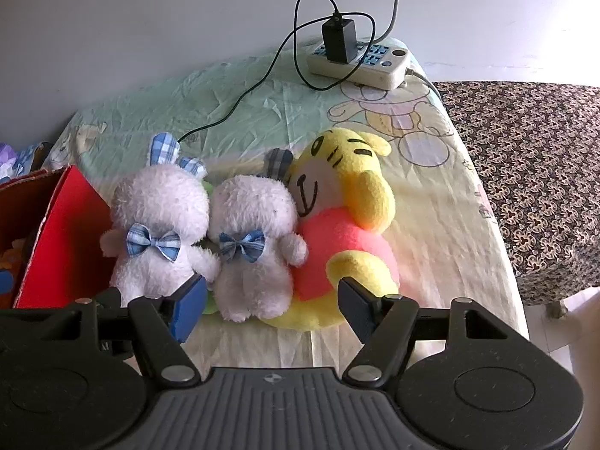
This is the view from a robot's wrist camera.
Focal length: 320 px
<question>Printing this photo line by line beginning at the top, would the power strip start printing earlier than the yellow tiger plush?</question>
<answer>yes</answer>
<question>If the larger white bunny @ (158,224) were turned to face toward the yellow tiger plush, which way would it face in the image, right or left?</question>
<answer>right</answer>
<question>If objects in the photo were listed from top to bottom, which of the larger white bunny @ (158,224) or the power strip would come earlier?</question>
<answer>the power strip</answer>
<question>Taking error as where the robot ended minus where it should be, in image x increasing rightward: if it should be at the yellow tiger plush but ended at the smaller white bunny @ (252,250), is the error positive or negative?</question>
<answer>negative</answer>
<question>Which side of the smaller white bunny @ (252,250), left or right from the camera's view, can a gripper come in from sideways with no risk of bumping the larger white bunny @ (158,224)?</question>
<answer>right</answer>
